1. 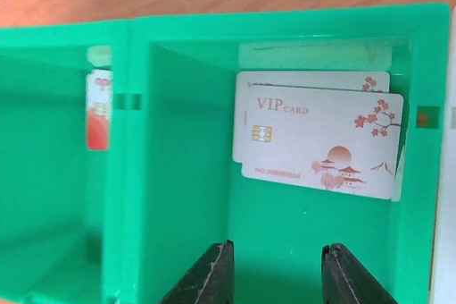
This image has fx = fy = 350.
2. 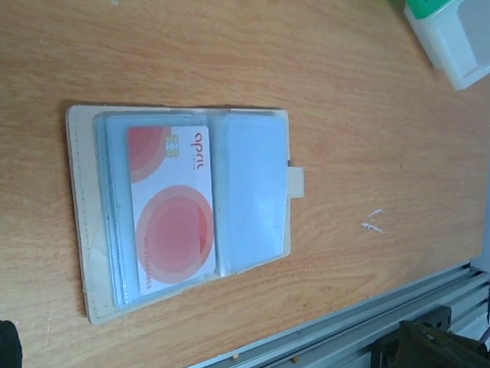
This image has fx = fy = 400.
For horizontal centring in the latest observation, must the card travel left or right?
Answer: right
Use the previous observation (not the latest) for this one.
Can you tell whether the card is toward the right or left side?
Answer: right
